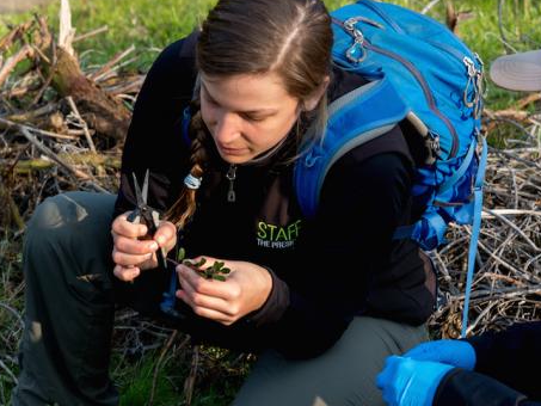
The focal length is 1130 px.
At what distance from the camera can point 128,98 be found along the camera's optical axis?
4.41 m

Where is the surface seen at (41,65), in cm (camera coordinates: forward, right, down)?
(413, -84, -51)

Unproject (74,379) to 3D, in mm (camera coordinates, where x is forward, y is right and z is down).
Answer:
(2967, -514, 463)

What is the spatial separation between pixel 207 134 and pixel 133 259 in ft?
1.19

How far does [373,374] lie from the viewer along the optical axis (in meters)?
2.73

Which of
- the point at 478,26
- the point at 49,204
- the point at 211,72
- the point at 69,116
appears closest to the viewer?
the point at 211,72

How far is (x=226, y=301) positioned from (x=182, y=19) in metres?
3.98

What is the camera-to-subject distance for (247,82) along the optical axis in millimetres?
2454

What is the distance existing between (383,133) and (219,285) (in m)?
0.51

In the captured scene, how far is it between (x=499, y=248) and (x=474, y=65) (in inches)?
38.3

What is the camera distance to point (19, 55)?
398 cm

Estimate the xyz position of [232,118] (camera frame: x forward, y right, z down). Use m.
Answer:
(2.50, -0.08, -0.19)

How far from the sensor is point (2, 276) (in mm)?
3775

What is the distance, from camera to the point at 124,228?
8.46ft

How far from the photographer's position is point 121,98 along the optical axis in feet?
14.3

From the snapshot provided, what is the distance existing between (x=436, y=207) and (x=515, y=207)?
1059 mm

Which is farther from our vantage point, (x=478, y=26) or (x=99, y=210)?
(x=478, y=26)

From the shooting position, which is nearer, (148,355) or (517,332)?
(517,332)

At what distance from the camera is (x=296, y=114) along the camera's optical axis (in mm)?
2585

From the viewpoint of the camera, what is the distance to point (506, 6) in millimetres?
6039

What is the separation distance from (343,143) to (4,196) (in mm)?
1643

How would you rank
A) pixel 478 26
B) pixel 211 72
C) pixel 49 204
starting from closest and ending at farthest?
1. pixel 211 72
2. pixel 49 204
3. pixel 478 26

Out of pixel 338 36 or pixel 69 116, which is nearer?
pixel 338 36
